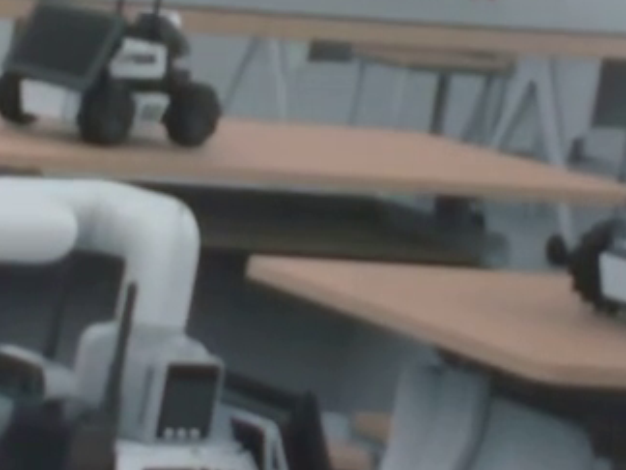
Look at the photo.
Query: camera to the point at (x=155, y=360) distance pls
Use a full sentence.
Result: Along the camera's viewing axis, the point at (x=155, y=360) is 0.145 m out.
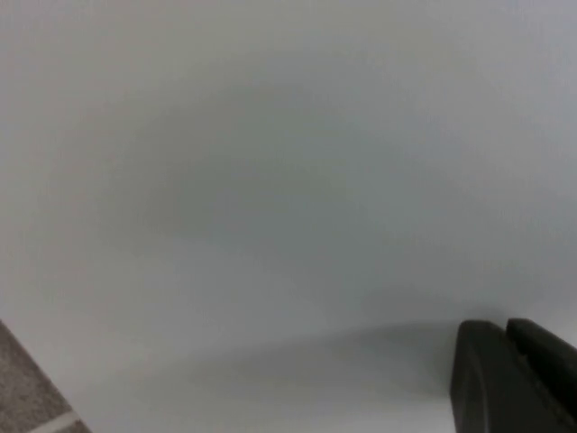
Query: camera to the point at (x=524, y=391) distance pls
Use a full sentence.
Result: Along the camera's viewing axis, the point at (x=524, y=391) is 0.082 m out.
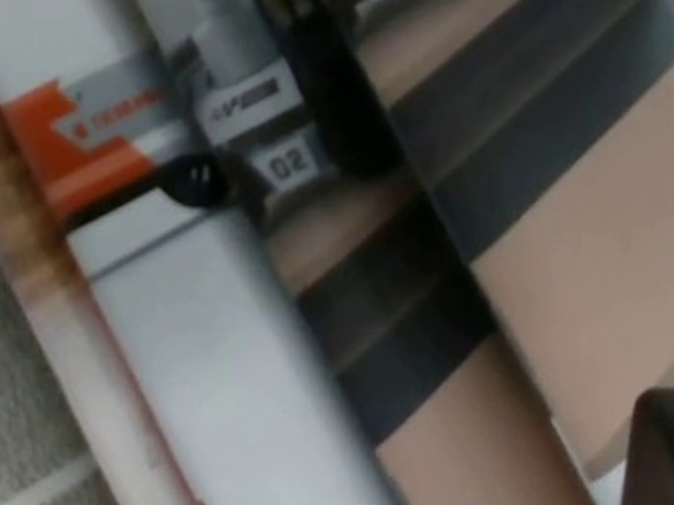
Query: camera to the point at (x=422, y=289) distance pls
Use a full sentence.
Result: Along the camera's viewing axis, the point at (x=422, y=289) is 0.173 m out.
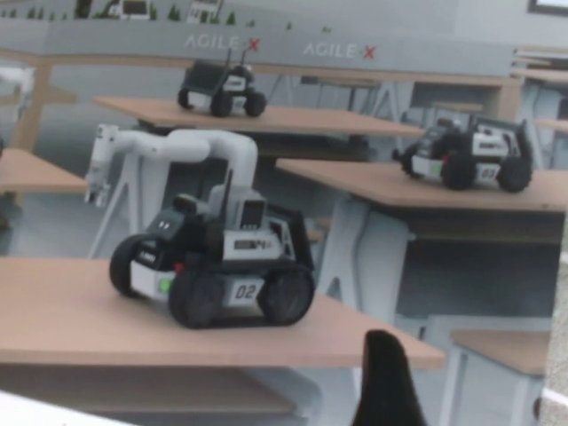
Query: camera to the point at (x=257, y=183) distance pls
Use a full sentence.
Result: Along the camera's viewing axis, the point at (x=257, y=183) is 0.174 m out.
